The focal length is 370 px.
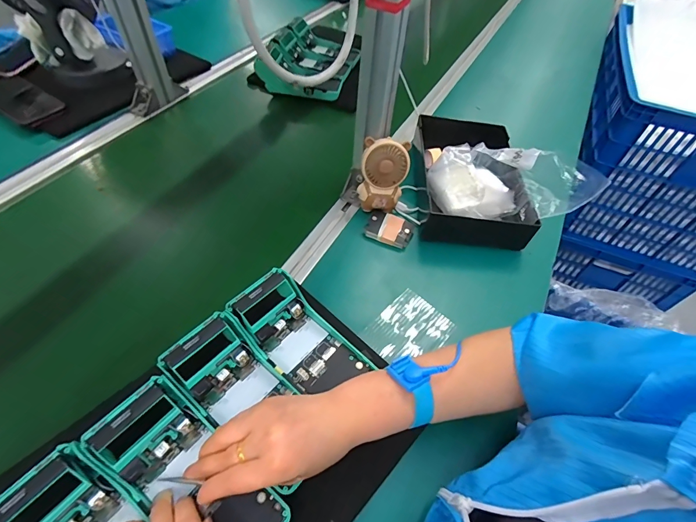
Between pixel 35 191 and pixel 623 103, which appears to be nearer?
pixel 35 191

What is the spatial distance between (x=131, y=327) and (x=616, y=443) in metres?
0.707

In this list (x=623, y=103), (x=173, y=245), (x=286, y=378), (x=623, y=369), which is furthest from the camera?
(x=623, y=103)

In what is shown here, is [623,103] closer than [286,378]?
No

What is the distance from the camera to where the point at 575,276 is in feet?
3.714

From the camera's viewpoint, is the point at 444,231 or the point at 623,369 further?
the point at 444,231

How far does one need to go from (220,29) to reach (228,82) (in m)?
0.686

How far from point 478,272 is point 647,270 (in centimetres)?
78.8

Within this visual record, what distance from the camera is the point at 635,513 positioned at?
0.547 feet

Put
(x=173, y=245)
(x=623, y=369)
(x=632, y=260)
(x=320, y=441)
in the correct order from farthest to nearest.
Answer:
(x=632, y=260) → (x=173, y=245) → (x=320, y=441) → (x=623, y=369)

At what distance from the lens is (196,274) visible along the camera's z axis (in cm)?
72.8

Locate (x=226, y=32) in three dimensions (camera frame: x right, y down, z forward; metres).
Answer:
(-0.418, -0.789, 1.314)

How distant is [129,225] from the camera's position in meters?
0.684

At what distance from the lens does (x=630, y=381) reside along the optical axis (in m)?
0.236

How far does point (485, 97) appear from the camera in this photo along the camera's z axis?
1.332m

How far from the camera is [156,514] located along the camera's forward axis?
0.286m

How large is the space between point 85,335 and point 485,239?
0.664 metres

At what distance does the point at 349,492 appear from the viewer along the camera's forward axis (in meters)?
0.336

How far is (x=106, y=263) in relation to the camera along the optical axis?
66.2 cm

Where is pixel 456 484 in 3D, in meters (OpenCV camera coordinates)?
(0.091, 0.187, 0.300)

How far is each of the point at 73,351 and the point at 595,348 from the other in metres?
0.724

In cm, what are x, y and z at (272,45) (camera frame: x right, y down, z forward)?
(-14.9, -42.9, 75.5)

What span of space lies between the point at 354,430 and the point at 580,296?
57.2 cm
